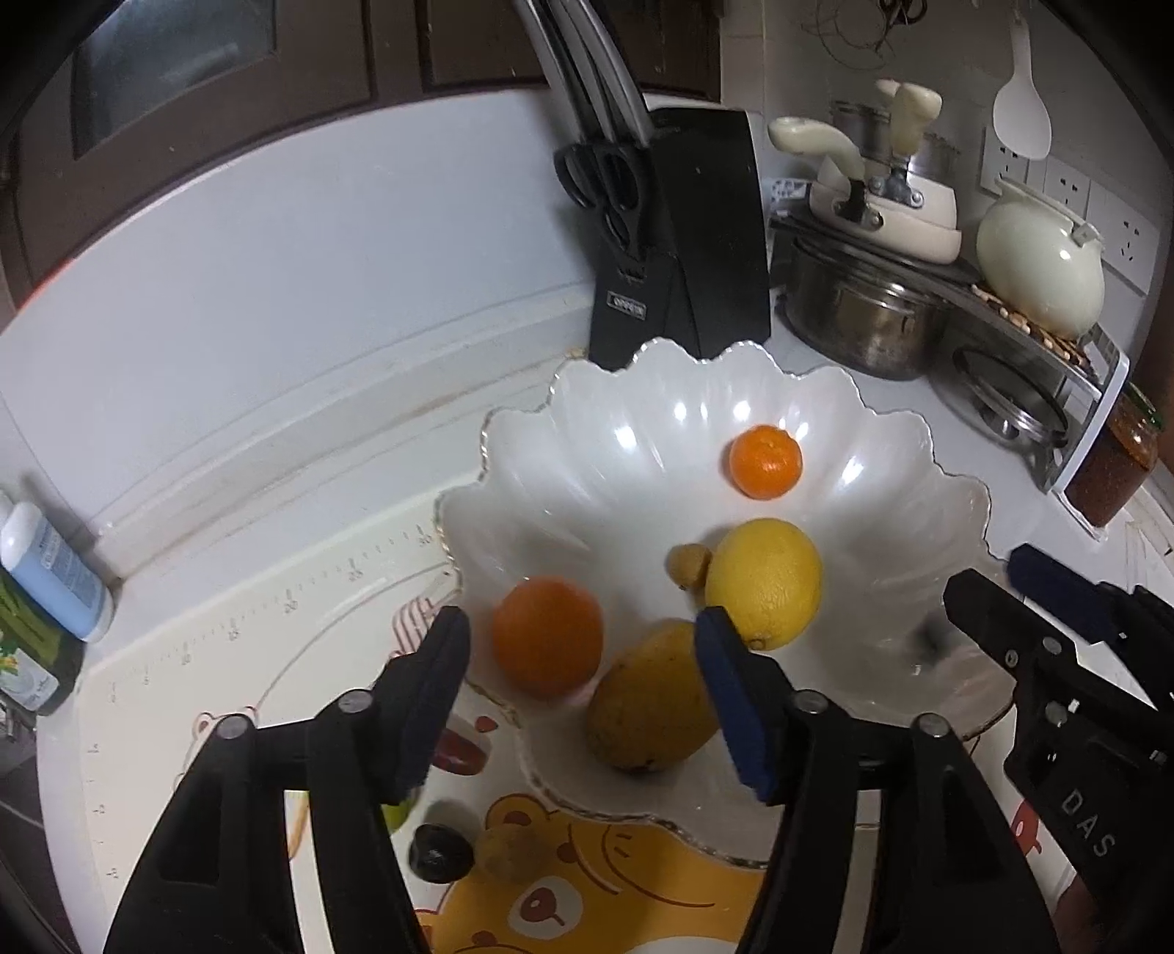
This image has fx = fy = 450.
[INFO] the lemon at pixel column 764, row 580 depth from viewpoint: 17.2cm.
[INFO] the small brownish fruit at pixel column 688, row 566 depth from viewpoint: 21.4cm.
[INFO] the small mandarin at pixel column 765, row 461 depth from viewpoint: 24.5cm.
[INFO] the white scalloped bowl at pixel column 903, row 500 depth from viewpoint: 22.5cm.
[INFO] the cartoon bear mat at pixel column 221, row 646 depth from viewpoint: 20.9cm.
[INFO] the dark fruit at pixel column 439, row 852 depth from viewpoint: 13.1cm.
